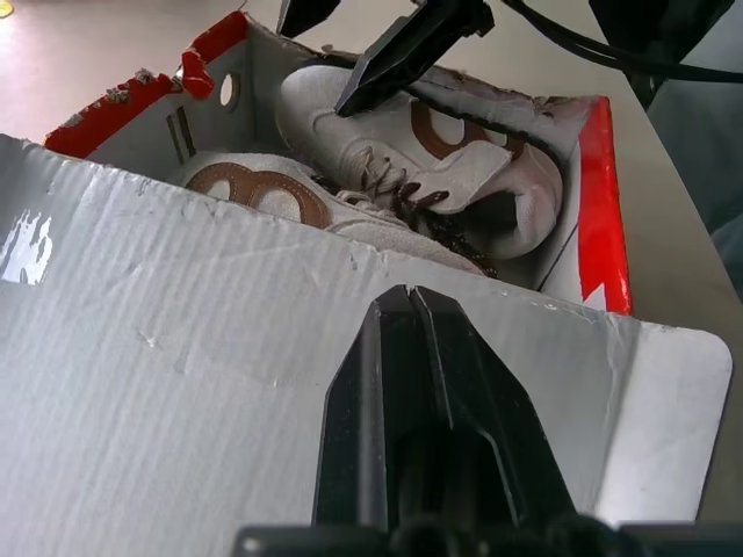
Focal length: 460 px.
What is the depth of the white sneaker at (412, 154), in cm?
21.2
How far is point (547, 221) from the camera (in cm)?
19.3
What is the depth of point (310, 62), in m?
0.22
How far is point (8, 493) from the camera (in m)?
0.11
